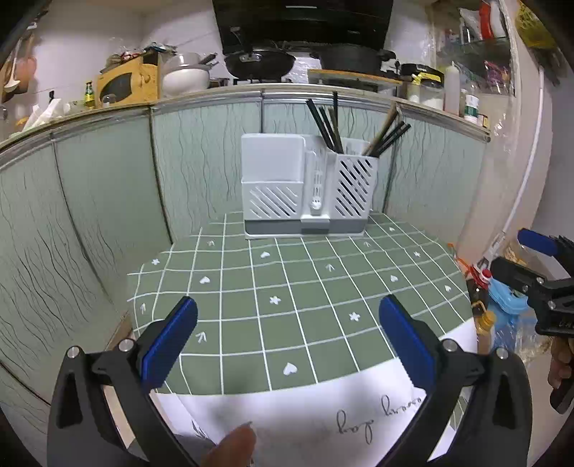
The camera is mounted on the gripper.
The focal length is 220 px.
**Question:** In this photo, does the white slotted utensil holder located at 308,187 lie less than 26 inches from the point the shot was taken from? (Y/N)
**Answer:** Y

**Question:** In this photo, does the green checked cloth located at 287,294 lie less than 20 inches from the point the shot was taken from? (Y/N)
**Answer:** Y

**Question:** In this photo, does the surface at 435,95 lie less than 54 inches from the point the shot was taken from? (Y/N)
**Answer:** Y

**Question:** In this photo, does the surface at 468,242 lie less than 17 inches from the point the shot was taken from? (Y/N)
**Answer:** N

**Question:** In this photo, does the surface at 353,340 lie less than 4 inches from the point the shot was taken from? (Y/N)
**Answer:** N

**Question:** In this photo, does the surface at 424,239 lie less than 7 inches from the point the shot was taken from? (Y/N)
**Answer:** N

